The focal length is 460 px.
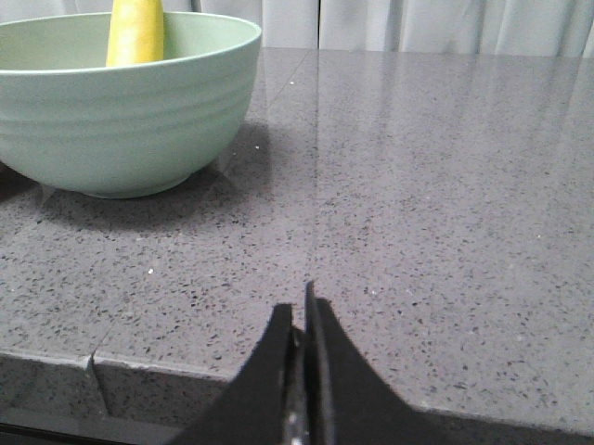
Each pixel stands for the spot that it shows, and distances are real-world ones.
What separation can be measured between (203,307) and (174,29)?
0.256 meters

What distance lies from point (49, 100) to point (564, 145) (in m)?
0.378

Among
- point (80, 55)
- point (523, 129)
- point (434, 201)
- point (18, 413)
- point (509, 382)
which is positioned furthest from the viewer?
point (523, 129)

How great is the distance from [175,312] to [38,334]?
0.058 meters

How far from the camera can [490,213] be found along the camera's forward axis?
0.288 metres

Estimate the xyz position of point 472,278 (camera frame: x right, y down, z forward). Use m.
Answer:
(0.091, 0.034, 0.233)

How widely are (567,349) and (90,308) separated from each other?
0.211 meters

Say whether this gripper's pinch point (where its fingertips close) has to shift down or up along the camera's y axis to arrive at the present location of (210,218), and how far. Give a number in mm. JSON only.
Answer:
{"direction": "up", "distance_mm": 28}

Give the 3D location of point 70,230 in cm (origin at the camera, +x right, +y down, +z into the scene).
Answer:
(-13.2, 1.1, 27.2)

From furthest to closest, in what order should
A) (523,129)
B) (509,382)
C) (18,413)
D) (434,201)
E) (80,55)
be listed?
(523,129) → (80,55) → (434,201) → (18,413) → (509,382)

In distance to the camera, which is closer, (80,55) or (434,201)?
(434,201)

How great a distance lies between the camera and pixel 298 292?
224 mm

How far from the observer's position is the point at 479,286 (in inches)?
8.99

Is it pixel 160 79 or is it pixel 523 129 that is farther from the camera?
pixel 523 129

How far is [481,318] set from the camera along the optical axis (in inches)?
8.22

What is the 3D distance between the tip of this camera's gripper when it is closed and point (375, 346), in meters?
0.088

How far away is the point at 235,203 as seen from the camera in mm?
299

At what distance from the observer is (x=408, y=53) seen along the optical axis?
0.686m

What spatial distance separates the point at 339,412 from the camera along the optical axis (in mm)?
68

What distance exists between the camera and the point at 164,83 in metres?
0.230

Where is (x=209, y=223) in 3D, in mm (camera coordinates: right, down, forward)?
(-52, 7, 278)

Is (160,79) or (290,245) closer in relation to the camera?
(160,79)

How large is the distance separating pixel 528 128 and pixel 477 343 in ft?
0.953

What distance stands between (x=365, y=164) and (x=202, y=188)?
0.409 feet

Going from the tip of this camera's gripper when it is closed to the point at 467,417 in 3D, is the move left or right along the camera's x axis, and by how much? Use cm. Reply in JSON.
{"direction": "right", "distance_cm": 6.0}

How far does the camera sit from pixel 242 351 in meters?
0.193

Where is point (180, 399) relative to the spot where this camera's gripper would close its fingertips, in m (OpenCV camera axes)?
(-0.050, 0.045, 0.072)
